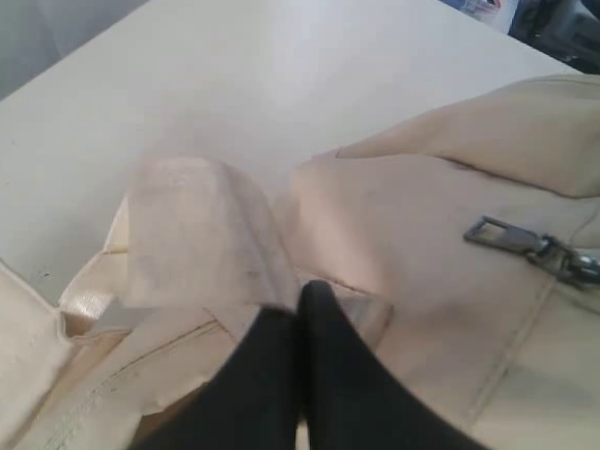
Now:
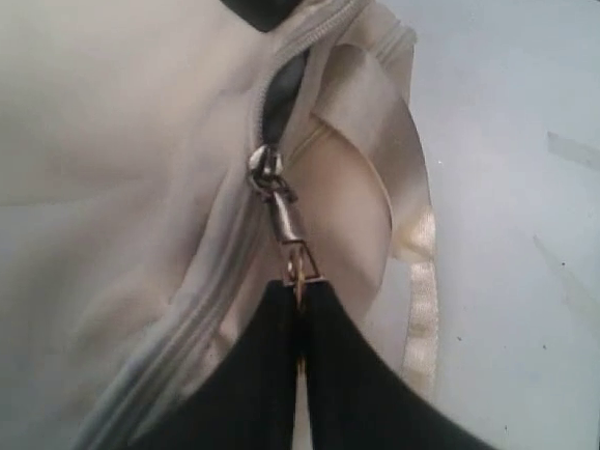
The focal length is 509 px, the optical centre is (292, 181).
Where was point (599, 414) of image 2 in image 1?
out of view
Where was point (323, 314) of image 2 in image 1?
on the gripper
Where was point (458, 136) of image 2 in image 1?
out of view
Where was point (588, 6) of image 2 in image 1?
out of view
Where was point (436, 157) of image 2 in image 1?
out of view
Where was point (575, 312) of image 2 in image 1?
out of view
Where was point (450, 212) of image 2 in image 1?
out of view
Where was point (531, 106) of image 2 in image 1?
out of view
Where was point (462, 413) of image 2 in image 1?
out of view
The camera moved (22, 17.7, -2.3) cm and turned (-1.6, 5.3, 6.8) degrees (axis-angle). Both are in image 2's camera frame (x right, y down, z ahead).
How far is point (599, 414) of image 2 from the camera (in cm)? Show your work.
Same point in image 1: out of view, so can't triangulate
Estimated depth ≈ 27.5 cm
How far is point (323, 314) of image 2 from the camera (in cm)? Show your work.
Same point in image 1: it moves with the camera, so can't triangulate
Estimated depth ≈ 9.7 cm
